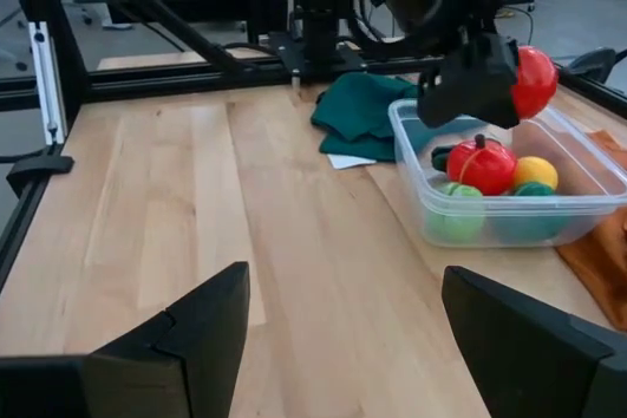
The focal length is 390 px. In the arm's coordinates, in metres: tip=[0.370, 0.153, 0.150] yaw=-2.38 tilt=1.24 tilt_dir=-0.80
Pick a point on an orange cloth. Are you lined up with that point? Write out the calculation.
Orange cloth: pixel (626, 260)
Spot straight below the gripper: below the picture
Error right in the picture ≈ 0.223 m
Error up in the picture ≈ 0.128 m
Picture right, in the arm's axes = (cos(yaw), sin(yaw)) = (cos(-2.38), sin(-2.38)) = (-0.724, -0.690)
Picture up, in the arm's axes = (-sin(yaw), cos(yaw)) = (0.690, -0.724)
Move = error right × picture right + error up × picture up = 0.223 × (-0.724, -0.690) + 0.128 × (0.690, -0.724) = (-0.073, -0.247) m
Goal = tip + move = (0.370, 0.153) + (-0.073, -0.247) = (0.297, -0.094) m
Distance to move = √((-0.073)² + (-0.247)²) = 0.258 m
Lined up (within 0.02 m)? 0.258 ≥ 0.02, so no
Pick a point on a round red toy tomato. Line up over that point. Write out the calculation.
Round red toy tomato: pixel (482, 161)
Spot straight below the gripper: below the picture
Error right in the picture ≈ 0.139 m
Error up in the picture ≈ 0.220 m
Picture right, in the arm's axes = (cos(yaw), sin(yaw)) = (cos(-2.38), sin(-2.38)) = (-0.724, -0.690)
Picture up, in the arm's axes = (-sin(yaw), cos(yaw)) = (0.690, -0.724)
Move = error right × picture right + error up × picture up = 0.139 × (-0.724, -0.690) + 0.220 × (0.690, -0.724) = (0.051, -0.255) m
Goal = tip + move = (0.370, 0.153) + (0.051, -0.255) = (0.421, -0.102) m
Distance to move = √(0.051² + (-0.255)²) = 0.260 m
Already lined up (within 0.02 m)? 0.260 ≥ 0.02, so no
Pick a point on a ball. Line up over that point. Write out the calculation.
Ball: pixel (535, 170)
Spot straight below the gripper: below the picture
Error right in the picture ≈ 0.193 m
Error up in the picture ≈ 0.226 m
Picture right, in the arm's axes = (cos(yaw), sin(yaw)) = (cos(-2.38), sin(-2.38)) = (-0.724, -0.690)
Picture up, in the arm's axes = (-sin(yaw), cos(yaw)) = (0.690, -0.724)
Move = error right × picture right + error up × picture up = 0.193 × (-0.724, -0.690) + 0.226 × (0.690, -0.724) = (0.016, -0.297) m
Goal = tip + move = (0.370, 0.153) + (0.016, -0.297) = (0.386, -0.144) m
Distance to move = √(0.016² + (-0.297)²) = 0.297 m
Already lined up (within 0.02 m)? 0.297 ≥ 0.02, so no
